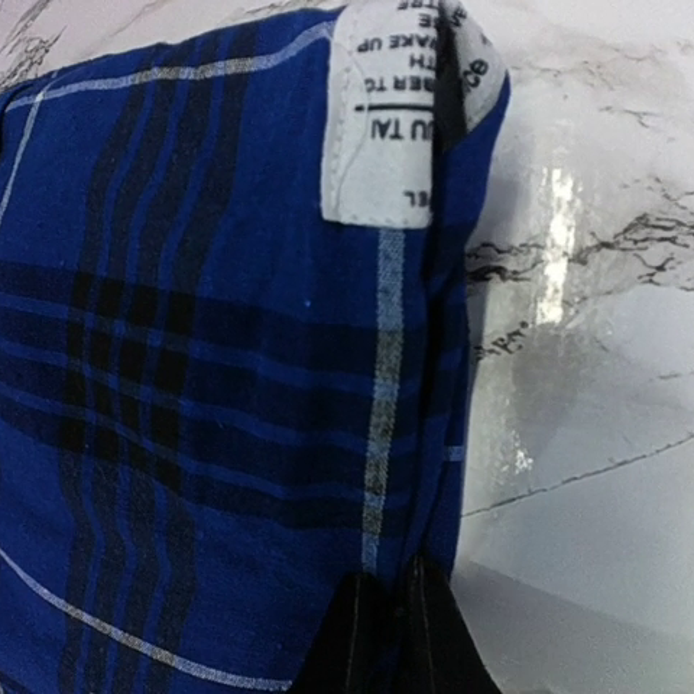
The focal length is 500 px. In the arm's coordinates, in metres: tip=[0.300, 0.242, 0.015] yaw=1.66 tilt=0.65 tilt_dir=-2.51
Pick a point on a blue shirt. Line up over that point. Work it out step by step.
Blue shirt: pixel (194, 382)
Spot straight below the gripper: (389, 585)
Gap right in the picture ≈ -0.033 m
Gap up in the picture ≈ 0.044 m
Picture right, in the arm's axes = (cos(yaw), sin(yaw)) = (cos(1.66), sin(1.66)) = (-0.089, 0.996)
Picture up, in the arm's axes = (-sin(yaw), cos(yaw)) = (-0.996, -0.089)
Move = gap right × picture right + gap up × picture up = -0.033 × (-0.089, 0.996) + 0.044 × (-0.996, -0.089) = (-0.041, -0.037) m
Target = tip + move = (0.300, 0.242) + (-0.041, -0.037) = (0.259, 0.205) m
Length of the move = √((-0.041)² + (-0.037)²) = 0.055 m
Lined up before moving (within 0.02 m)? 0.055 ≥ 0.02, so no
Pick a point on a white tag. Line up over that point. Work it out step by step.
White tag: pixel (383, 90)
Spot straight below the gripper: (389, 585)
Gap right in the picture ≈ 0.014 m
Gap up in the picture ≈ 0.087 m
Picture right, in the arm's axes = (cos(yaw), sin(yaw)) = (cos(1.66), sin(1.66)) = (-0.089, 0.996)
Picture up, in the arm's axes = (-sin(yaw), cos(yaw)) = (-0.996, -0.089)
Move = gap right × picture right + gap up × picture up = 0.014 × (-0.089, 0.996) + 0.087 × (-0.996, -0.089) = (-0.088, 0.006) m
Target = tip + move = (0.300, 0.242) + (-0.088, 0.006) = (0.212, 0.248) m
Length of the move = √((-0.088)² + 0.006²) = 0.088 m
Lined up before moving (within 0.02 m)? 0.088 ≥ 0.02, so no
